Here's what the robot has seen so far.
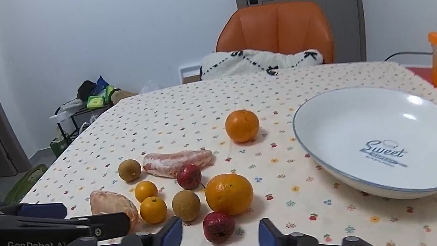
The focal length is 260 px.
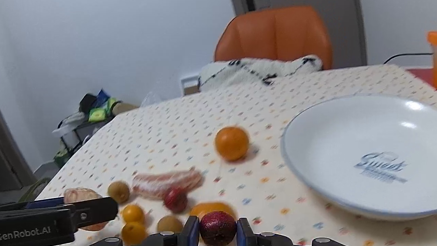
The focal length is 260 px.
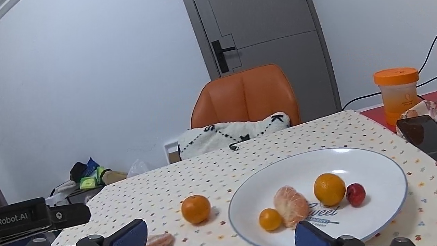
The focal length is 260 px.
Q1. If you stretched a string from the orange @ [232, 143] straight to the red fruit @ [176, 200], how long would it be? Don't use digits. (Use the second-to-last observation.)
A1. nine centimetres

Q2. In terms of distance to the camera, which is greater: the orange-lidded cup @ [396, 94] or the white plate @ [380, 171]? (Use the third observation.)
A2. the orange-lidded cup

